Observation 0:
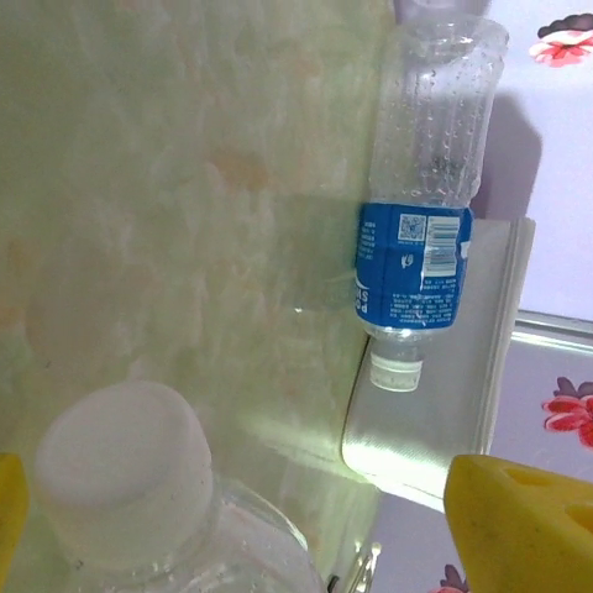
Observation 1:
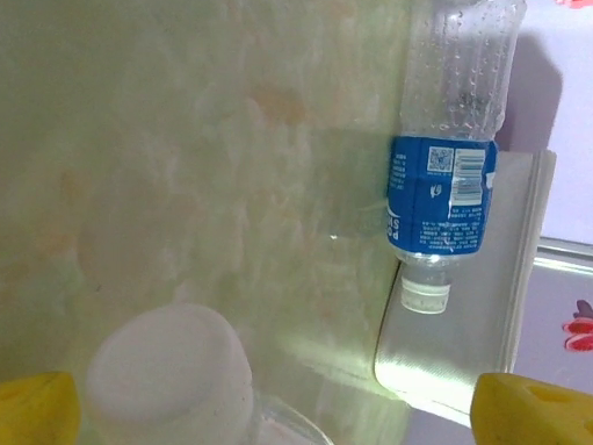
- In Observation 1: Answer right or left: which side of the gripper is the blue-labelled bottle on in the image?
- right
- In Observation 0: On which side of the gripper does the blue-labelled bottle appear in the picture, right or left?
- right
